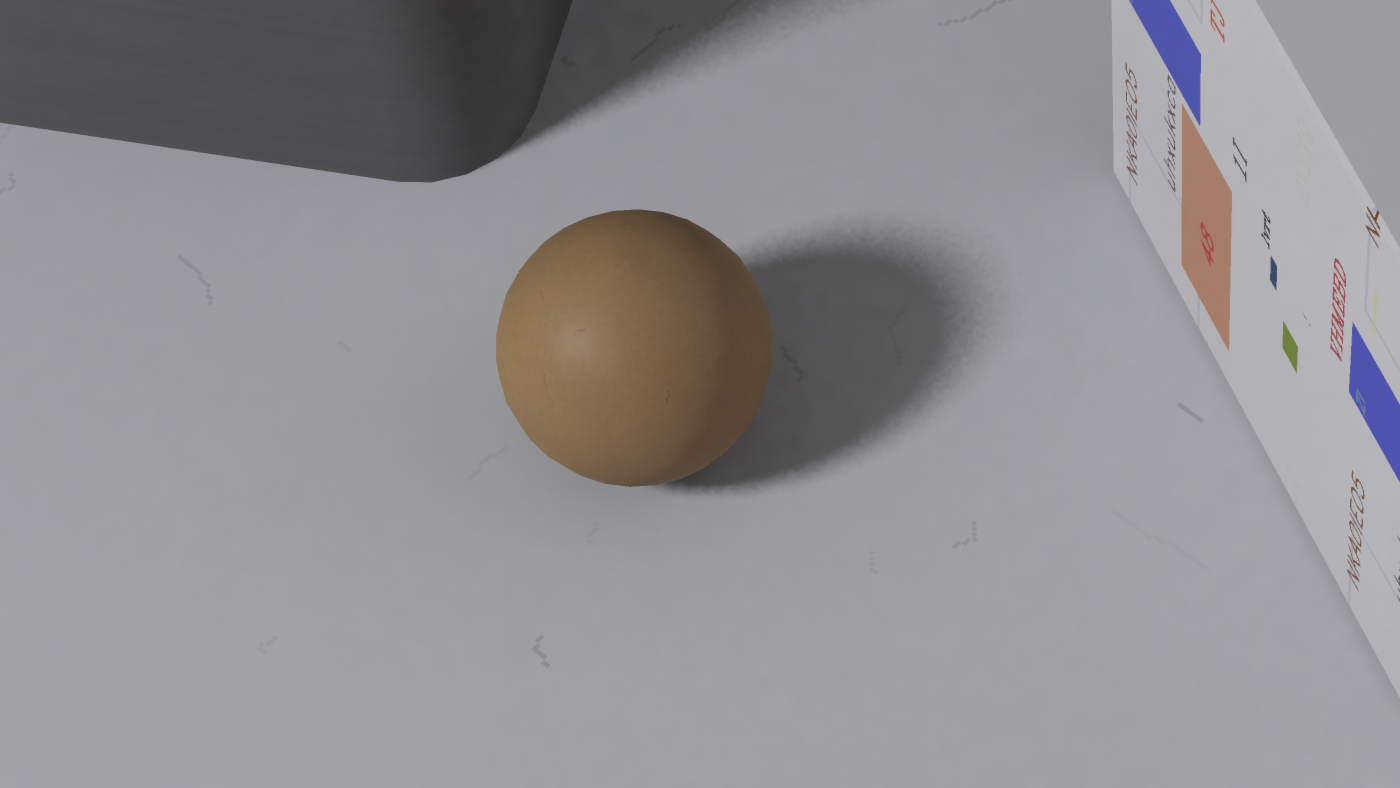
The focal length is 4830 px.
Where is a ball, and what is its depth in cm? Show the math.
Location: (634, 347)
Edge pixels: (536, 250), (731, 445)
Size in pixels = sqrt((731 - 536)^2 + (445 - 250)^2) = 276 px
Actual size: about 4.2 cm
Distance = focal length * actual size / size in pixels = 4830 * 4.2 / 276 = 73.5 cm
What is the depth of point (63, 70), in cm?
79.6
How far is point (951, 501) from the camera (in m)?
0.752
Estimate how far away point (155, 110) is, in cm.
79.8
